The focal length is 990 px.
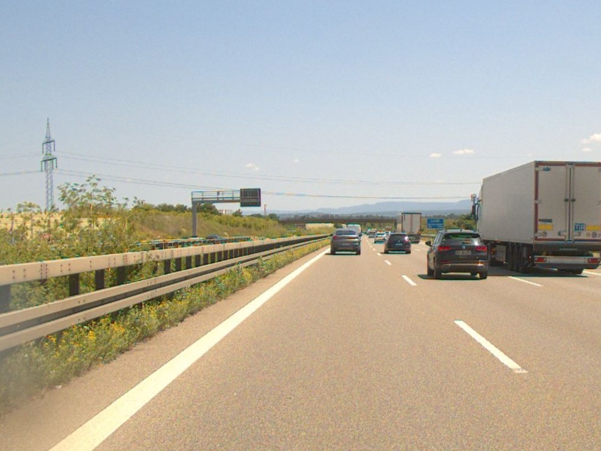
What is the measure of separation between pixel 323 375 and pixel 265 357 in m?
1.48

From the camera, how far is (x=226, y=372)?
35.8 ft

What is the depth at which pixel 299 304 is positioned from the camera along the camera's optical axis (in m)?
21.1

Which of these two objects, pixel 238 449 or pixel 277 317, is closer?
pixel 238 449

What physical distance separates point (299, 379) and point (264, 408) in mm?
1694

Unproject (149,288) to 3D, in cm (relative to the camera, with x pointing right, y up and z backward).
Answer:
(-238, -95, -1579)

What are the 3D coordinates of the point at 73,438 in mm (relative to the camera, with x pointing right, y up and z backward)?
(-1677, -1504, -7445)

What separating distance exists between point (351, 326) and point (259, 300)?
6356mm

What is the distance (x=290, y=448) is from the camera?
23.2ft

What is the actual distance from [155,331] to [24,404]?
17.4 feet

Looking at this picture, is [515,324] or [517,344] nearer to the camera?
[517,344]

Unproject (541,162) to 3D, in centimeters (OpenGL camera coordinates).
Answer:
(838, 208, -3379)

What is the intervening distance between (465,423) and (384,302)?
13.4m

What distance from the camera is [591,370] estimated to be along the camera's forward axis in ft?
36.1

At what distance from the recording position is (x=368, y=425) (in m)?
7.86

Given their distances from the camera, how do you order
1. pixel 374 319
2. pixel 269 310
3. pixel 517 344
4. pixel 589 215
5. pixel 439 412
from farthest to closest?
pixel 589 215 > pixel 269 310 > pixel 374 319 > pixel 517 344 > pixel 439 412

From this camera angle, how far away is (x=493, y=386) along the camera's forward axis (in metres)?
9.85

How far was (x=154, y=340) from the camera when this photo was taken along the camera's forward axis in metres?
14.0

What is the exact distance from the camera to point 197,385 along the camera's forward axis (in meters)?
10.0

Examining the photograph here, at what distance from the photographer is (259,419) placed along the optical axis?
8197 mm

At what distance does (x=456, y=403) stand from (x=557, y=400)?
0.98 meters

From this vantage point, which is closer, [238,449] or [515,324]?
[238,449]

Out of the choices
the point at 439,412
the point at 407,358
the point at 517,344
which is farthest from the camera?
the point at 517,344
